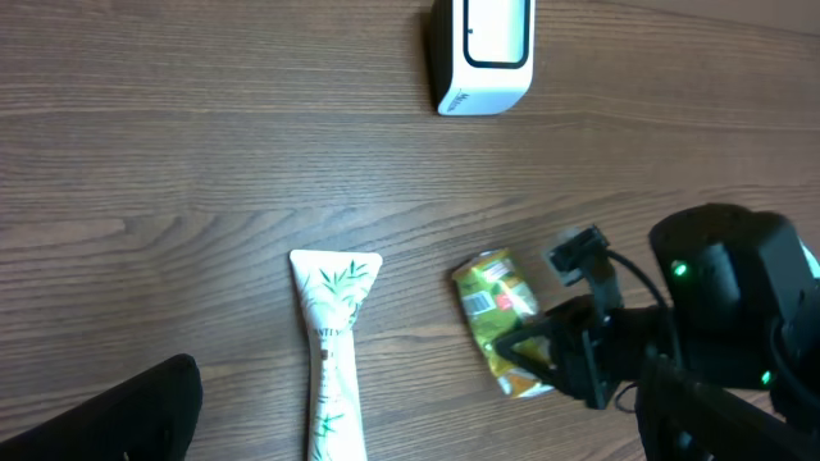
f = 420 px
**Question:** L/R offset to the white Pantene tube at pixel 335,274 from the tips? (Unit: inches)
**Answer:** 2.7 in to the left

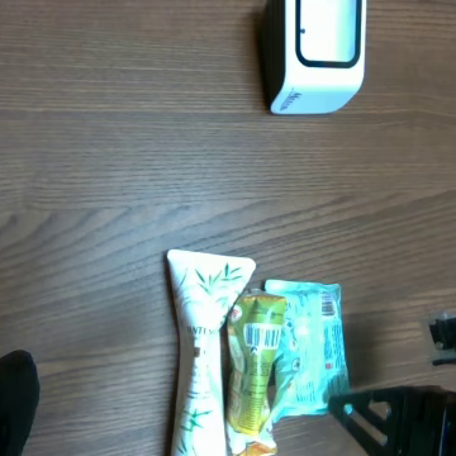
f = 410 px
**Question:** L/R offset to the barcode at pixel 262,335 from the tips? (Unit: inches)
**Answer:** 0.6 in to the right

